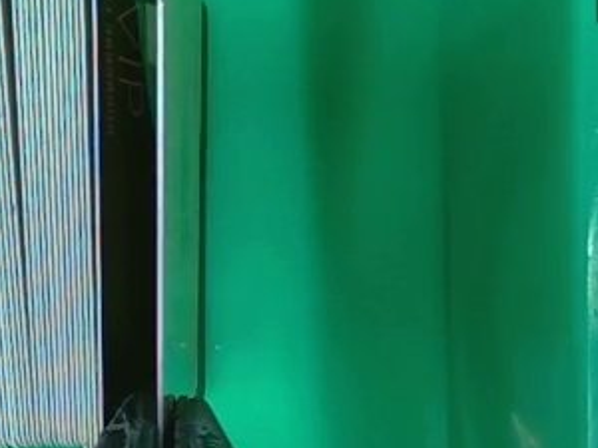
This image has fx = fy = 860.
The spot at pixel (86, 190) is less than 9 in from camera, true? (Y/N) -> Y
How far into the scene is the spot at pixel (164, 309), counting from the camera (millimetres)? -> approximately 143 mm
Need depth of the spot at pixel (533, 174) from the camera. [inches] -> approximately 5.1 in
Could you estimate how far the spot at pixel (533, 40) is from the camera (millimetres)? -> approximately 124 mm
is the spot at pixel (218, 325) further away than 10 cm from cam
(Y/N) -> Y
